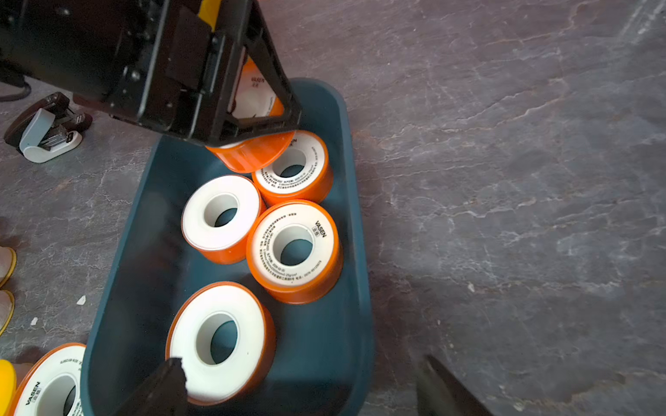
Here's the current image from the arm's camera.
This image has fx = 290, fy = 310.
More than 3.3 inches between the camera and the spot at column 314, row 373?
yes
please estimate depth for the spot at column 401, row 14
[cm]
38.6
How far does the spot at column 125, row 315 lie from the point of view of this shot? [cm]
17.5
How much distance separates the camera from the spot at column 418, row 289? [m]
0.216
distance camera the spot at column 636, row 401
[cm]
17.6
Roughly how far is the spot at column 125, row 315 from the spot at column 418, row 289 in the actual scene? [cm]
19.9
